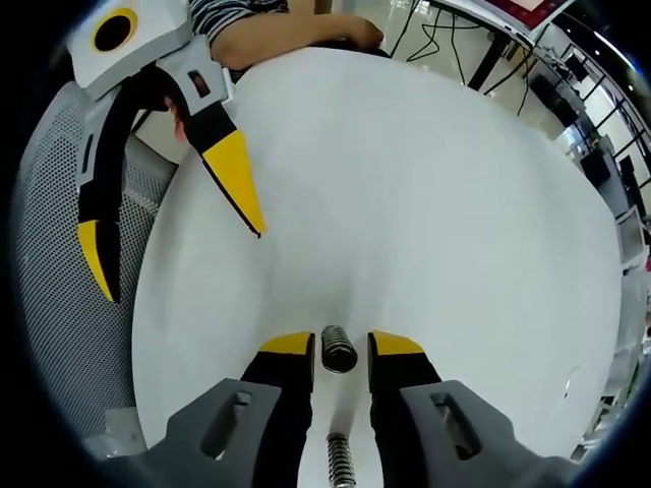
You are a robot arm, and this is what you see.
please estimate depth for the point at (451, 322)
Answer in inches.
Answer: 5.6 inches
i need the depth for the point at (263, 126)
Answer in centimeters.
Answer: 18.4 centimeters
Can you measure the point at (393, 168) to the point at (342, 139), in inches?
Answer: 2.1 inches
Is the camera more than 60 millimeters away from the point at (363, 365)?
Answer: yes
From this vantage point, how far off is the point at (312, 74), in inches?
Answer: 8.4 inches
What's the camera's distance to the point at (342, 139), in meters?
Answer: 0.182 meters
